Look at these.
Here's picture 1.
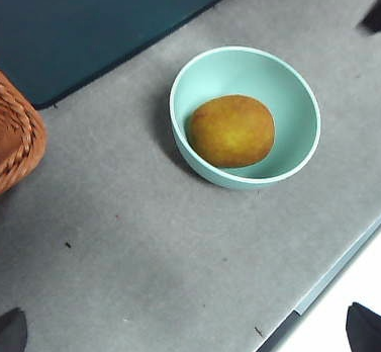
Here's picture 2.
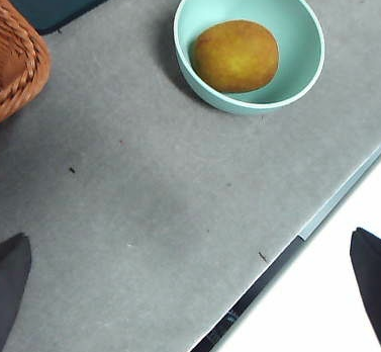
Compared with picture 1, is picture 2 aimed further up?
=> no
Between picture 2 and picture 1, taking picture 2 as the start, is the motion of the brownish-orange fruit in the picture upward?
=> no
